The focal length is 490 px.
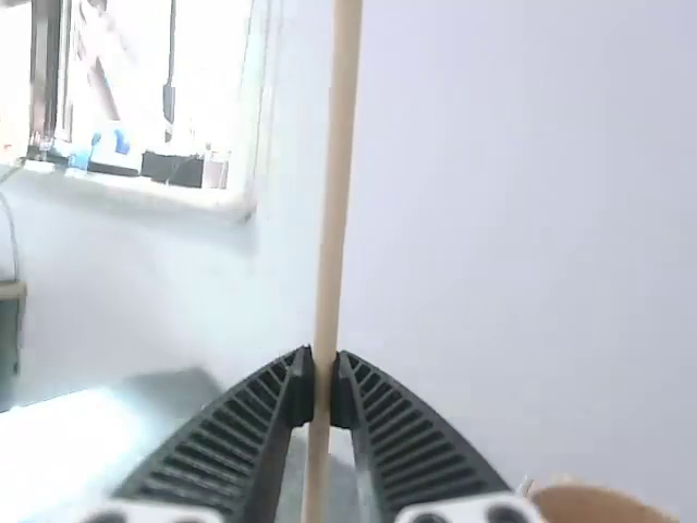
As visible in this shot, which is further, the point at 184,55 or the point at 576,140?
the point at 184,55

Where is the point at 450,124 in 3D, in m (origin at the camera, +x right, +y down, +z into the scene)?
(0.106, -0.131, 0.495)

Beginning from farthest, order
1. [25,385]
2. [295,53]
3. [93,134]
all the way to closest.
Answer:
[25,385] > [93,134] > [295,53]

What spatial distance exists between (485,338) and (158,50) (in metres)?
0.644

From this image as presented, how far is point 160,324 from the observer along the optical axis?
79.2 centimetres

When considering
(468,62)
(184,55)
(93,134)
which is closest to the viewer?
(468,62)

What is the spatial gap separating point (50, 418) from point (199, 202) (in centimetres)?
32.8

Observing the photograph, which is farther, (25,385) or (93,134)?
(25,385)

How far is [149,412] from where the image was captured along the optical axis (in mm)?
603

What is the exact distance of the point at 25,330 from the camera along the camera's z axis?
1053 millimetres

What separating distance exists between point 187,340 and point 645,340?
23.65 inches

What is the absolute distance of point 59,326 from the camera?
971 mm

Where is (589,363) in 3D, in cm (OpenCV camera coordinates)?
(21.5, 9.4, 43.6)

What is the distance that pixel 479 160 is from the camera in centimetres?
48.0

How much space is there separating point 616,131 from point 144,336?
0.727 meters

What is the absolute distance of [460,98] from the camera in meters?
0.489

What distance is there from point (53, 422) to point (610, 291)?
594mm

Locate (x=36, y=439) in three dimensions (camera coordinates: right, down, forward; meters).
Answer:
(-0.328, 0.196, 0.528)

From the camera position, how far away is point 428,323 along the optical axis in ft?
1.714

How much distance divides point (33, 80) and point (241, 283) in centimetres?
65.8

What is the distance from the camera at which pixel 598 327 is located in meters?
0.429

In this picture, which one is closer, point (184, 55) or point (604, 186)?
point (604, 186)

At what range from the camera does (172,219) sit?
0.756 meters
